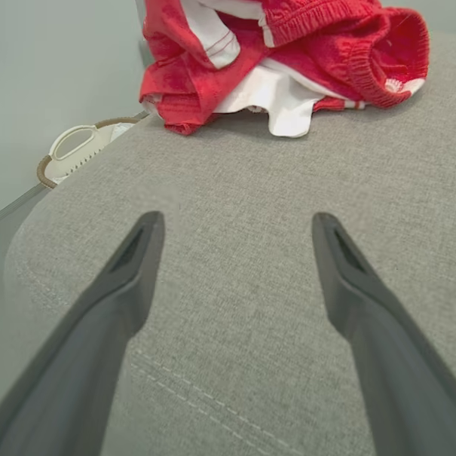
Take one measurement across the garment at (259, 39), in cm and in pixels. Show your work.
Physical size: about 22.2 cm
Opposite edges: (146, 39), (427, 39)
Size in pixels = 427 - 146 = 281 px
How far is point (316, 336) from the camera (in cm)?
17.7
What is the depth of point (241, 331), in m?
0.185
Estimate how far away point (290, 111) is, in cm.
28.1
